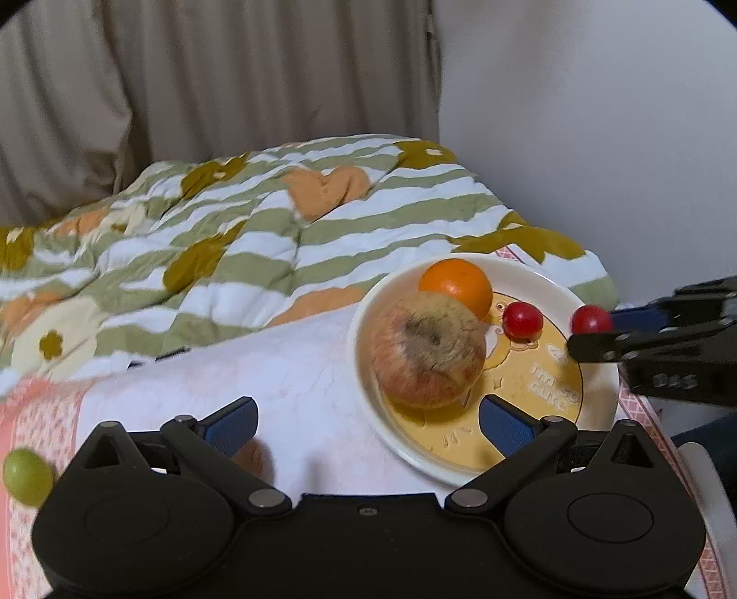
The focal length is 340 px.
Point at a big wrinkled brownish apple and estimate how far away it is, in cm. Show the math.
Location: (428, 356)
Edge pixels: (429, 292), (429, 408)
Apparent size = 408 − 292 = 116 px
True size ≈ 6.8 cm
Depth = focal length × true size / apparent size = 340 × 6.8 / 116 = 19.9 cm
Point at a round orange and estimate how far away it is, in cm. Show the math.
Location: (454, 277)
Edge pixels: (428, 268), (492, 299)
Apparent size = √((492 − 428)² + (299 − 268)²) = 71 px
True size ≈ 5.3 cm
Depth = focal length × true size / apparent size = 340 × 5.3 / 71 = 25.4 cm
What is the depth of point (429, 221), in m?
0.691
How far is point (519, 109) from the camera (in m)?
0.728
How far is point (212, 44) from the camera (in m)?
0.786
